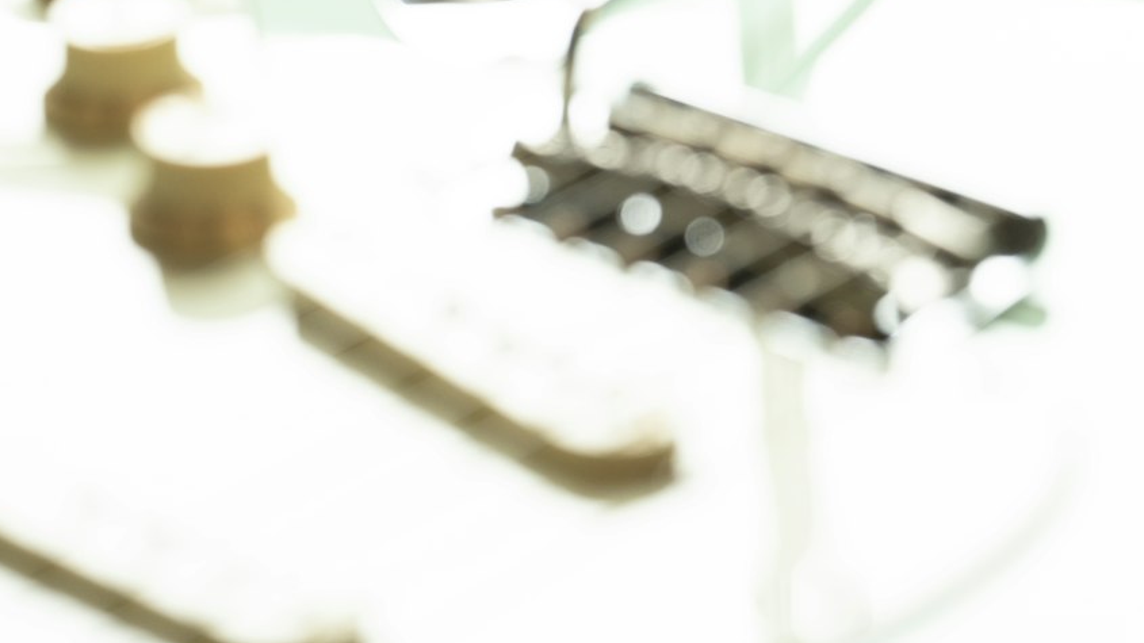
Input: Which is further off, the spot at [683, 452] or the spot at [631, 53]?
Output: The spot at [631, 53]
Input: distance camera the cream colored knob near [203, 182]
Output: 53.4cm
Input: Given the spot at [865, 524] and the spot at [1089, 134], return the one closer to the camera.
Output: The spot at [865, 524]
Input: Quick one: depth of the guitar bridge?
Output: 53.6cm
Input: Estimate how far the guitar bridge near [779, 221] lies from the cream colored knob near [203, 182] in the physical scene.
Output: 9.0cm
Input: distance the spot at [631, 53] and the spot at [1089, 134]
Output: 8.3cm
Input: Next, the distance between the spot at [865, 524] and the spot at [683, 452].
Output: 2.9cm
